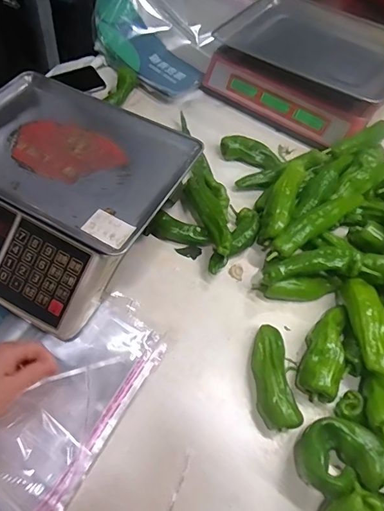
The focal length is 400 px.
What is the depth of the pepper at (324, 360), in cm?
50.7
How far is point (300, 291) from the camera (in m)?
0.549
